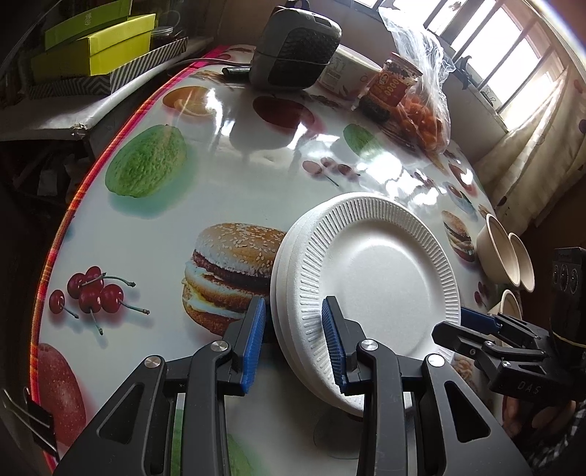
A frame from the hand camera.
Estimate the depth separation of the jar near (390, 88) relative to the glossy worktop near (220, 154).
That's about 9.8 cm.
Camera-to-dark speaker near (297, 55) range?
About 21.3 cm from the camera.
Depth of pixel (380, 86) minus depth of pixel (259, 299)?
17.3 cm behind.
